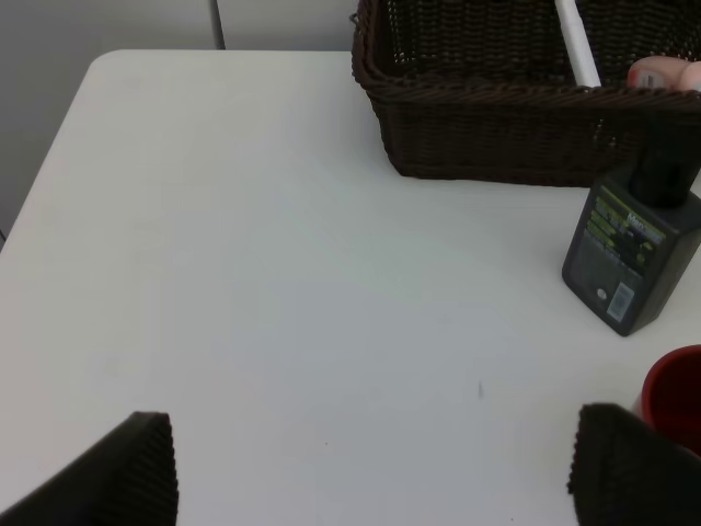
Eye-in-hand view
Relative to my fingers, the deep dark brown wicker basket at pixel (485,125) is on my right.
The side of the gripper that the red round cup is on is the right.
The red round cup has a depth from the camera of 37 cm.
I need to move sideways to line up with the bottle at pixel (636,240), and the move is 17 cm to the right.
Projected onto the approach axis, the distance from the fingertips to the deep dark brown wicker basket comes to 39 cm.
